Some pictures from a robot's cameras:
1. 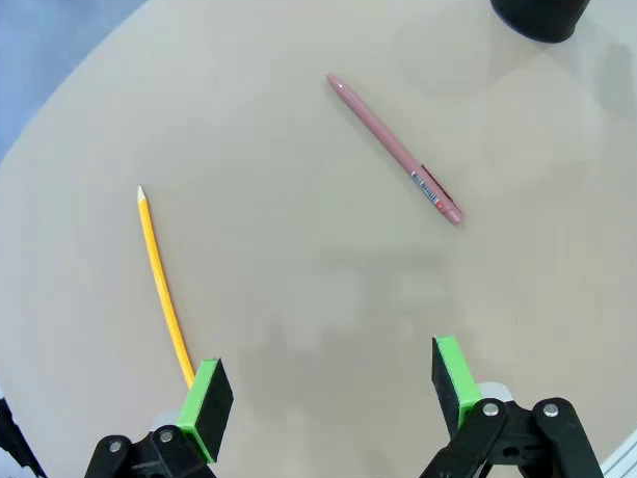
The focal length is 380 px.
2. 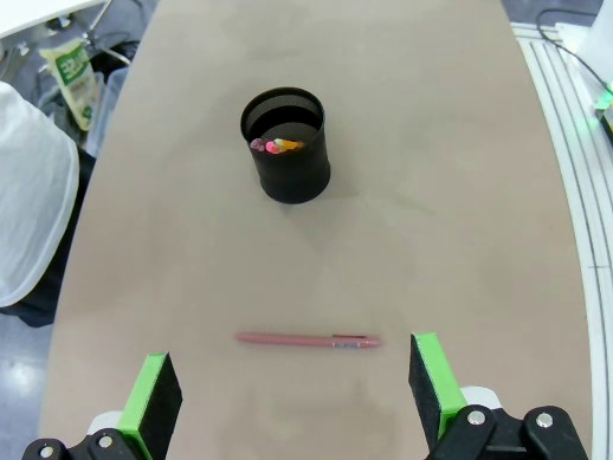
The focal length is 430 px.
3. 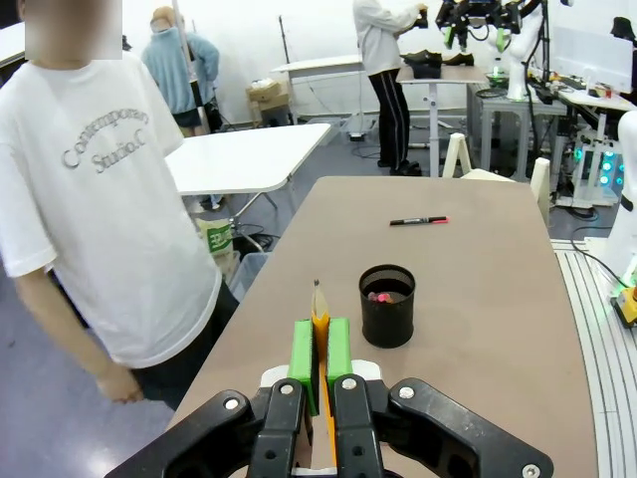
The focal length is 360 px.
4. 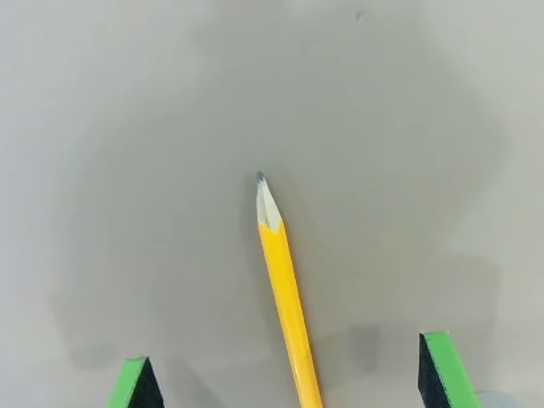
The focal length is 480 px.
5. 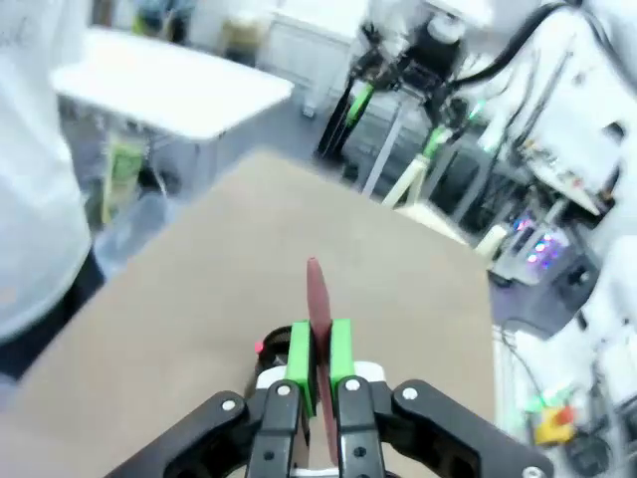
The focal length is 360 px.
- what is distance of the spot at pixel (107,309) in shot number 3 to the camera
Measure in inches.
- approx. 21.2 inches
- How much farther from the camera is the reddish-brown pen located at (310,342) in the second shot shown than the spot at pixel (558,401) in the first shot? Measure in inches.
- 12.7 inches
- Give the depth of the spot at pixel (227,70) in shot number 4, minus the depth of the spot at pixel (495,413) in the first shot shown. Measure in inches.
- 1.7 inches
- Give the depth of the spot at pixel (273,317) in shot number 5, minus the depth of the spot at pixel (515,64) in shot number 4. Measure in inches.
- 14.7 inches
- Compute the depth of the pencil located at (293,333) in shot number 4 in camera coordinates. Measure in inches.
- approx. 5.9 inches
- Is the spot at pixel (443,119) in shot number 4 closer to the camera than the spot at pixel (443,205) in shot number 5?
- yep
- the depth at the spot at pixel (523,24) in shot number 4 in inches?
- approx. 4.8 inches
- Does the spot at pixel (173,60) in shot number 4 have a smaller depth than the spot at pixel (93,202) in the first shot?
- yep
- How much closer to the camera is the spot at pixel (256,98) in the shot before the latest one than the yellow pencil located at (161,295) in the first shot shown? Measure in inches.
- 5.2 inches
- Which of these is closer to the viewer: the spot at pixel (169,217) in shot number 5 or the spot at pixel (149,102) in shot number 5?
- the spot at pixel (149,102) in shot number 5
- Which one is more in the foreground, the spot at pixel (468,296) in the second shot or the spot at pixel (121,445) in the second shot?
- the spot at pixel (121,445) in the second shot
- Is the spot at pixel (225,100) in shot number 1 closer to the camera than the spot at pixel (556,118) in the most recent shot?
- yep
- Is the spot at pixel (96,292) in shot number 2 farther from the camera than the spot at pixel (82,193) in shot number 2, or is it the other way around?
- the spot at pixel (82,193) in shot number 2
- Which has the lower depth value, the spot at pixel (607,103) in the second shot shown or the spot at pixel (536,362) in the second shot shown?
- the spot at pixel (536,362) in the second shot shown
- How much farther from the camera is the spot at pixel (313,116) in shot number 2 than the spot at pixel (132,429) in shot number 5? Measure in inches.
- 4.1 inches
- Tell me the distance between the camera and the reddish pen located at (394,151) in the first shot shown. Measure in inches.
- approx. 10.0 inches
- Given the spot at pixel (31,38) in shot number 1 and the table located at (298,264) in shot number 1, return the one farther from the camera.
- the spot at pixel (31,38) in shot number 1
